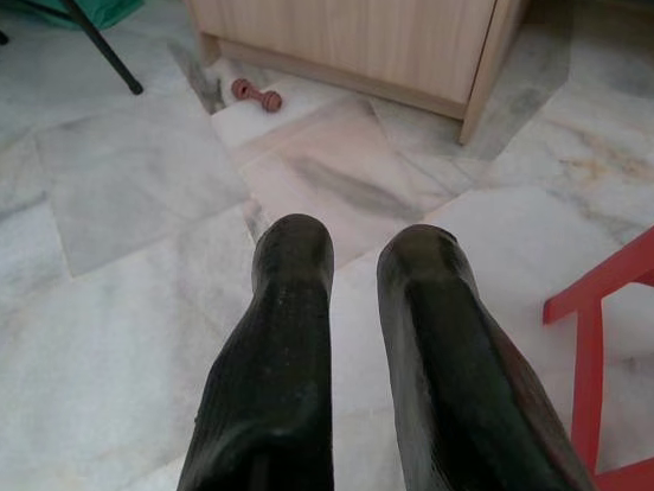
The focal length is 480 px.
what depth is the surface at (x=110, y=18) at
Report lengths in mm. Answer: Roughly 1059mm from the viewpoint.
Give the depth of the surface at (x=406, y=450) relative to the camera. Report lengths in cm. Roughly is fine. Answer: 8cm.
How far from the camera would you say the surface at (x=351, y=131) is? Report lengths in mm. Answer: It's roughly 872mm from the lens.
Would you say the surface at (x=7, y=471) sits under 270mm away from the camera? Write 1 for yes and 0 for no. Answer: 0
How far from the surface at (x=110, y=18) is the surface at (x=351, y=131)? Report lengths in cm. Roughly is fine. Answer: ~64cm
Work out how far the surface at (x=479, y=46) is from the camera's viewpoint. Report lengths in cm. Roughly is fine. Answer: 68cm or so.
